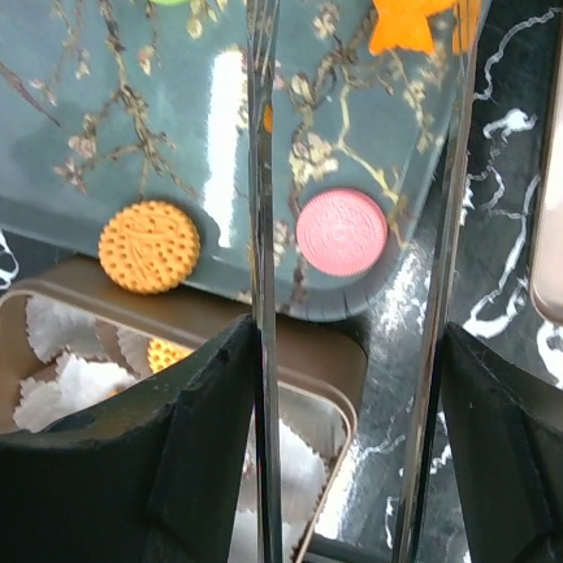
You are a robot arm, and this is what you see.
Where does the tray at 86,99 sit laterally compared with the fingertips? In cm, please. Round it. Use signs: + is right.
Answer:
-13
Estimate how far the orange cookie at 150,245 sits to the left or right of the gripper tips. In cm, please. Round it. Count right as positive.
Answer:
-10
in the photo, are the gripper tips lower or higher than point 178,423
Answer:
Higher
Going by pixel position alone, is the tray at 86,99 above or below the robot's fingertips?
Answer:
Above
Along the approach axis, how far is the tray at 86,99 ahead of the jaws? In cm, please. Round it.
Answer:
15
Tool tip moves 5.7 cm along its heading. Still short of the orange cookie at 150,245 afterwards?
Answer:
Yes
